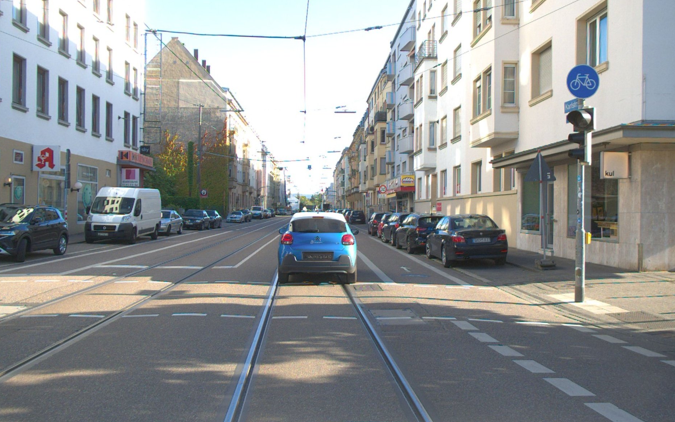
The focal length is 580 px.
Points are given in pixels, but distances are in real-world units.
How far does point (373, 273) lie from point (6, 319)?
833cm

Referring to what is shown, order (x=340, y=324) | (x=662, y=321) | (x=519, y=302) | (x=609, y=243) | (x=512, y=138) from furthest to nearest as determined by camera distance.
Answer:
(x=512, y=138)
(x=609, y=243)
(x=519, y=302)
(x=662, y=321)
(x=340, y=324)

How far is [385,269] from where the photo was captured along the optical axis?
1568 centimetres

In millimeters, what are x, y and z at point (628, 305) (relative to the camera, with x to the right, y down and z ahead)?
(4973, 1539, 9926)

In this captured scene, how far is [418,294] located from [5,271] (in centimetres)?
1078

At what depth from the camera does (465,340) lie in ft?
23.2

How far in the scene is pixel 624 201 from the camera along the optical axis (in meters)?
14.8

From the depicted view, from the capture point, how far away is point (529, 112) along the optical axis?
21.4 metres

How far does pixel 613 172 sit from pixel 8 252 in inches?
637

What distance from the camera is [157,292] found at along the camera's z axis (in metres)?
10.9

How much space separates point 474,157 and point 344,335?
22.8m

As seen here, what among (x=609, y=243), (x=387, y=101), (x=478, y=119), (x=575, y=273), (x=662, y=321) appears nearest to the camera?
(x=662, y=321)

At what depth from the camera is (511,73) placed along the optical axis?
2278 centimetres

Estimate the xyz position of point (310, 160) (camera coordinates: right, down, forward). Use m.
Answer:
(-2.74, -4.90, 59.29)

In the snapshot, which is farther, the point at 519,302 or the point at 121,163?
the point at 121,163

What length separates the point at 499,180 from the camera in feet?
84.2

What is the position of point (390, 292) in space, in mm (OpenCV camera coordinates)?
(1000, 1465, 11068)

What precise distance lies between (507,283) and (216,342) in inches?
323

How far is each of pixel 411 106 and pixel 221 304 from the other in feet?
127

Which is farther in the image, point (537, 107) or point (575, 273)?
point (537, 107)

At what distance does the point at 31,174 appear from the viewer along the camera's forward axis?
24946mm

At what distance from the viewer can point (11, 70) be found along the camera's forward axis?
76.4 feet

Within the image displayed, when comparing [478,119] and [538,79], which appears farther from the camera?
[478,119]
